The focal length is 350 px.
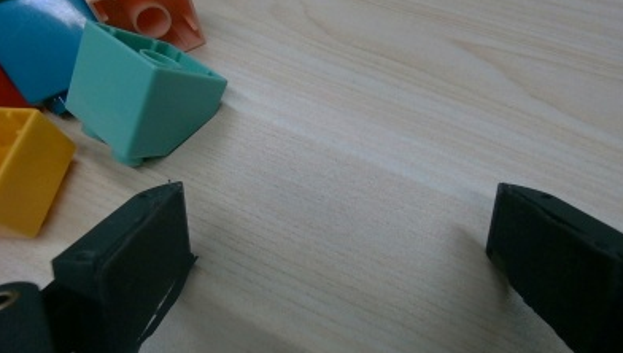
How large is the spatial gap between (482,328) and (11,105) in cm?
15.8

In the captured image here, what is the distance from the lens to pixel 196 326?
9.1 centimetres

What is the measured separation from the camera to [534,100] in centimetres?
12.8

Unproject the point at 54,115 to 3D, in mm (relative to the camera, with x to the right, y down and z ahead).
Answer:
(-92, -22, 122)

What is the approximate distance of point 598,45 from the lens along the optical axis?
0.465 feet

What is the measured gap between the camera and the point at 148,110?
0.097m

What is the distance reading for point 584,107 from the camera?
127mm

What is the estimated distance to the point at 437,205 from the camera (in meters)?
0.108

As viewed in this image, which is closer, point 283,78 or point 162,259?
point 162,259

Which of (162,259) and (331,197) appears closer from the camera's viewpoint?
(162,259)

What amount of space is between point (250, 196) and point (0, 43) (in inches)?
3.51

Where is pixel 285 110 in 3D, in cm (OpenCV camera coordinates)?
(-0.9, -2.4, 12.4)

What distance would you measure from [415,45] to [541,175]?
6.8cm

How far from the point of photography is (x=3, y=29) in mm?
103

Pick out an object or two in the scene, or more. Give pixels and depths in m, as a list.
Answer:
- teal brick (142, 91): 0.094 m
- yellow brick (10, 170): 0.087 m

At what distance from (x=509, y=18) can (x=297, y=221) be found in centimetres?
13.0

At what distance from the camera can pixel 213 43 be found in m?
0.140
